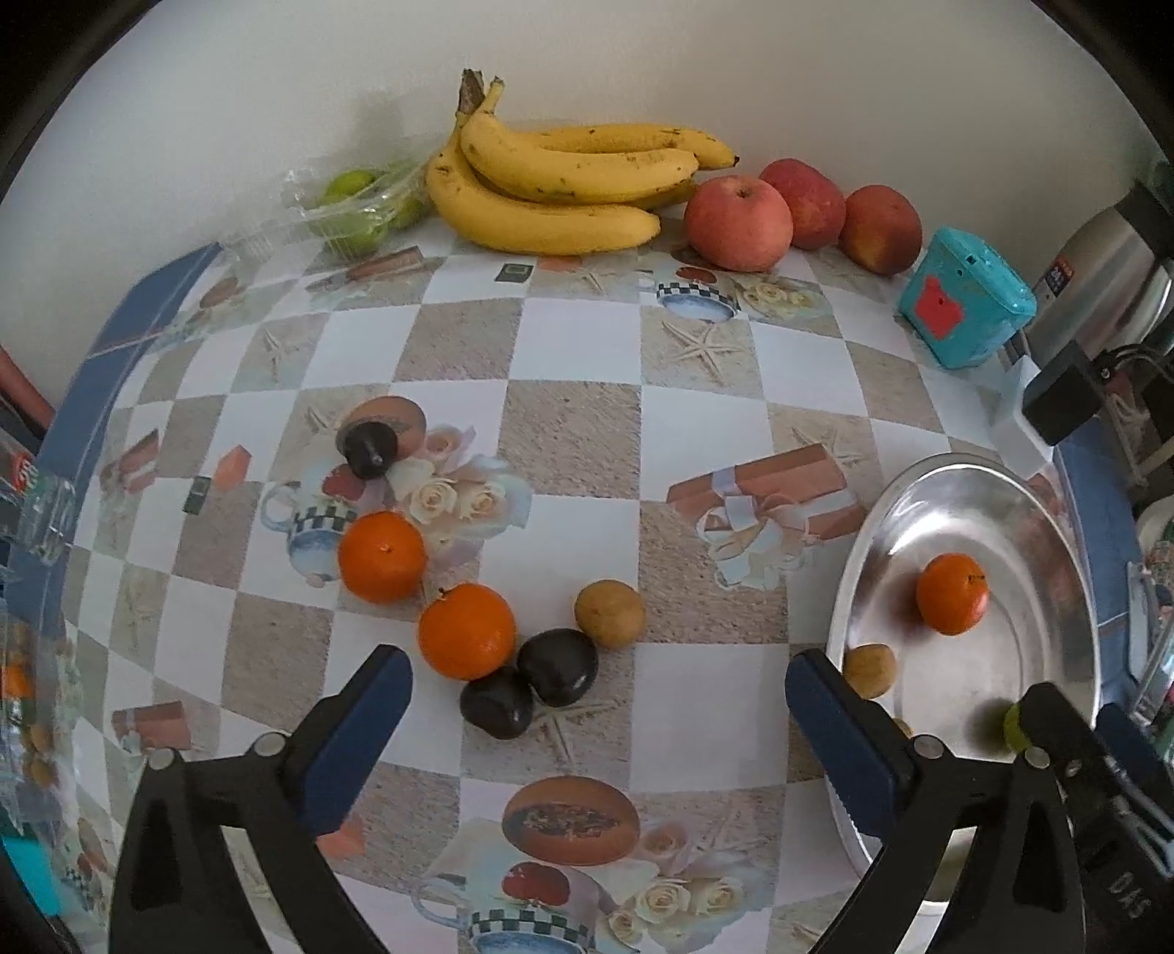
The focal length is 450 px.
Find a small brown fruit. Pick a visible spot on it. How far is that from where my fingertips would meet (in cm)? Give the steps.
Where the fingertips would meet: at (593, 634), depth ≈ 13.1 cm
Small brown fruit: at (609, 610), depth ≈ 15.9 cm
Forward = object depth - fingertip depth = 15.9 - 13.1 = 2.8 cm
Right of the fingertips ≈ 0.6 cm
Down from the fingertips ≈ -0.1 cm
Straight-line distance = sqrt(forward^2 + right^2 + down^2) = sqrt(2.8^2 + 0.6^2 + (-0.1)^2) = 2.9 cm
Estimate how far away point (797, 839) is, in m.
0.14
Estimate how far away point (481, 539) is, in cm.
19.1
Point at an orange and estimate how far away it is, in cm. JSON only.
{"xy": [467, 634], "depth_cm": 14.6}
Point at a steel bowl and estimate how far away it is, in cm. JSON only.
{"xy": [955, 687], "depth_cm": 16.5}
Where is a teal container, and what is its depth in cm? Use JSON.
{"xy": [952, 296], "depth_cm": 20.8}
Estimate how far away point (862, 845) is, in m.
0.11
